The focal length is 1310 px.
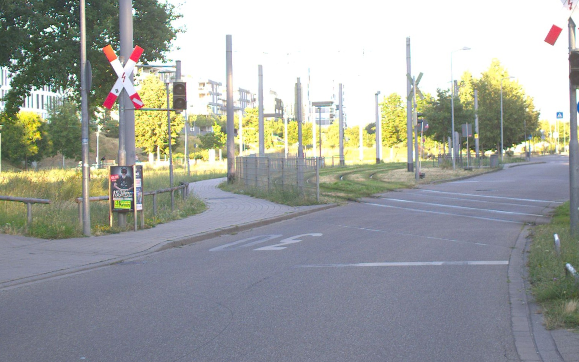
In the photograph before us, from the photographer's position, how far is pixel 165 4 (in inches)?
1898

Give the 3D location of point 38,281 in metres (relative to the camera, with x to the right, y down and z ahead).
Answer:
(-3.33, 1.32, 17.29)

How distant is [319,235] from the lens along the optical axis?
26.2 m

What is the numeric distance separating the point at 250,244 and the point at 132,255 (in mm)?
2948

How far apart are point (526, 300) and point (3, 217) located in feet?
48.6

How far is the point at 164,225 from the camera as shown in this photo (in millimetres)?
27243

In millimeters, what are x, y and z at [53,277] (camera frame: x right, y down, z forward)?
(-3208, 1310, 17749)

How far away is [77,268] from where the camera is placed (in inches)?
765

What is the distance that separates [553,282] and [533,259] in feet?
18.4

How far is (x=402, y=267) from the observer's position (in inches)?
721

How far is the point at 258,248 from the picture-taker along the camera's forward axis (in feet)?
77.2

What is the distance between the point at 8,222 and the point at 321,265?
8.26 meters

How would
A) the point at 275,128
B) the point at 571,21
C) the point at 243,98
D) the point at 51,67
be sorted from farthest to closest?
the point at 275,128
the point at 243,98
the point at 51,67
the point at 571,21

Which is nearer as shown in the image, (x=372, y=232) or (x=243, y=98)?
(x=372, y=232)

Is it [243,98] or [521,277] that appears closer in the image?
[521,277]

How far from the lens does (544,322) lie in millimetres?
11940

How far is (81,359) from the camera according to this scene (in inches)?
405

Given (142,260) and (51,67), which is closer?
(142,260)

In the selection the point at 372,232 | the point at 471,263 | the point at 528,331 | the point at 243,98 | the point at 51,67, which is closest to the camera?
the point at 528,331

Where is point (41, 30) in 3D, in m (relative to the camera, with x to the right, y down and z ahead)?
(-9.09, -5.48, 47.74)

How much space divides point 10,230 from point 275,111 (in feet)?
168

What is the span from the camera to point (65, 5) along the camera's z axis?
151 ft

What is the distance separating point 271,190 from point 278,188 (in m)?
0.70
